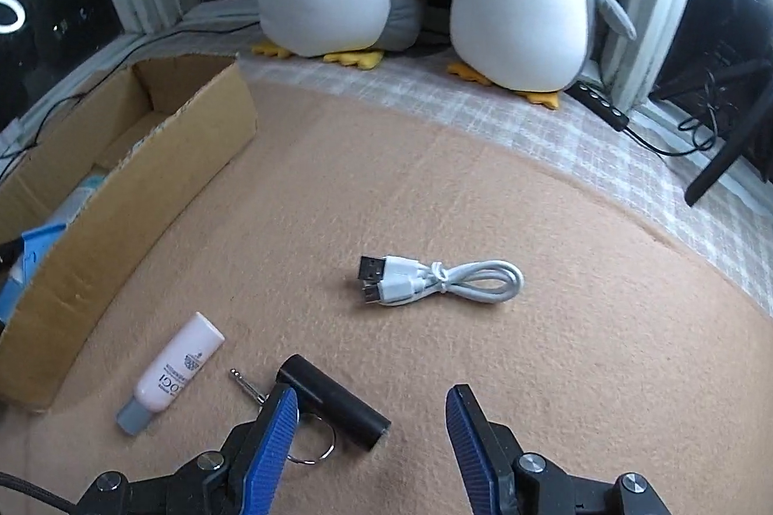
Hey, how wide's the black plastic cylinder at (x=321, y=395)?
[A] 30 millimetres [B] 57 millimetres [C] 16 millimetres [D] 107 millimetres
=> [C]
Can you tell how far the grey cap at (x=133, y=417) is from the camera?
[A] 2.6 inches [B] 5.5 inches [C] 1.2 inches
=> [B]
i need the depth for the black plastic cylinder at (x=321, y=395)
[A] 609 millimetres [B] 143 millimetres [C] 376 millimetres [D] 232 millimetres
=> [B]
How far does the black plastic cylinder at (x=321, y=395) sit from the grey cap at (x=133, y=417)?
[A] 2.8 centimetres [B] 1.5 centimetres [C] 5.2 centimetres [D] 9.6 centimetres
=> [D]
